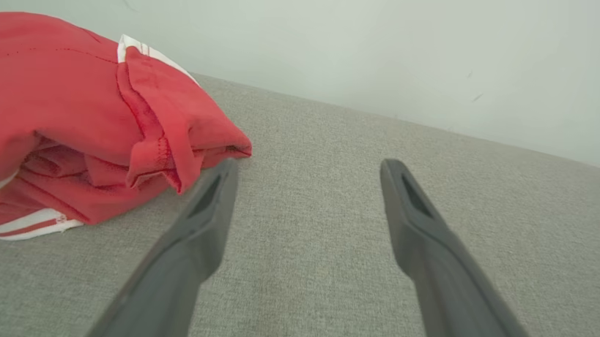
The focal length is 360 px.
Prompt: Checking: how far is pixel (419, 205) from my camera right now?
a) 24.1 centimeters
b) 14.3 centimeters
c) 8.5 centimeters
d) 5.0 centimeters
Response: c) 8.5 centimeters

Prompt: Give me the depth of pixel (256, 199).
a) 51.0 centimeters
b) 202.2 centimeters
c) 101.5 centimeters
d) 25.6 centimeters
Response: d) 25.6 centimeters

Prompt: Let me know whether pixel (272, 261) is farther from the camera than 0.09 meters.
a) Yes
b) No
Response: a) Yes

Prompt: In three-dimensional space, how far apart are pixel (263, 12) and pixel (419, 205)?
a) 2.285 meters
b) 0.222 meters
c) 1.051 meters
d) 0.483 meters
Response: d) 0.483 meters

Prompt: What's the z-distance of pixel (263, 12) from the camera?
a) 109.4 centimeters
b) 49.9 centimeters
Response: b) 49.9 centimeters

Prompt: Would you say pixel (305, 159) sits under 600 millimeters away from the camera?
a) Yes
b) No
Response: a) Yes

